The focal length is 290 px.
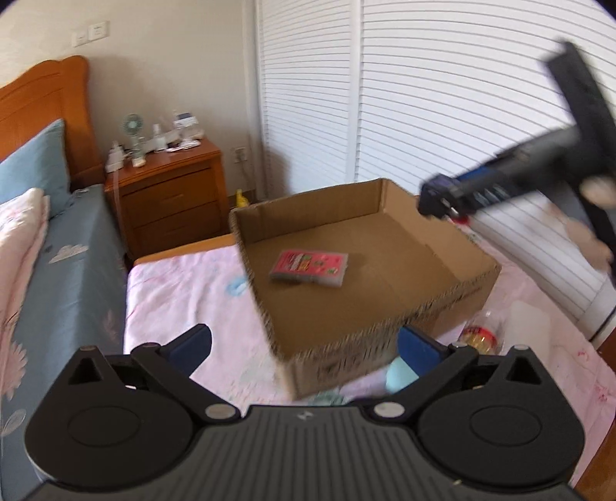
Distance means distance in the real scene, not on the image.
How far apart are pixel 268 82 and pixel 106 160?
86.8 cm

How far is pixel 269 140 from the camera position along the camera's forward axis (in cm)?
142.5

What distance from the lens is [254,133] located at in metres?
1.464

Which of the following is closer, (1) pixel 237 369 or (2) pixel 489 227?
(1) pixel 237 369

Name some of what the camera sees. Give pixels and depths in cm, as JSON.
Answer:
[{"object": "pink tablecloth", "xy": [181, 293], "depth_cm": 35.8}]

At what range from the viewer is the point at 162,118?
3.801 feet

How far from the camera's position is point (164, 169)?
37.39 inches

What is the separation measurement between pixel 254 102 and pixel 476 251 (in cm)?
141.8

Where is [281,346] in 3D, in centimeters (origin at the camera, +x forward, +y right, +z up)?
(27.9, -2.3, -8.8)

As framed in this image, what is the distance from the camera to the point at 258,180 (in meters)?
1.649

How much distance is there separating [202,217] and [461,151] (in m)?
1.011

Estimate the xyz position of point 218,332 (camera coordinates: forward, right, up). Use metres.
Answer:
(0.310, -0.099, -0.085)

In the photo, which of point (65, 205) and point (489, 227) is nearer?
point (489, 227)

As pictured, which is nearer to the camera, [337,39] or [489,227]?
[489,227]

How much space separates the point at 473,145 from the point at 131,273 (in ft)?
2.249

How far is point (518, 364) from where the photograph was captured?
0.072 meters

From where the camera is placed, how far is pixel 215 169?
107.1 centimetres

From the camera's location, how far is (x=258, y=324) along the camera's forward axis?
0.320 m
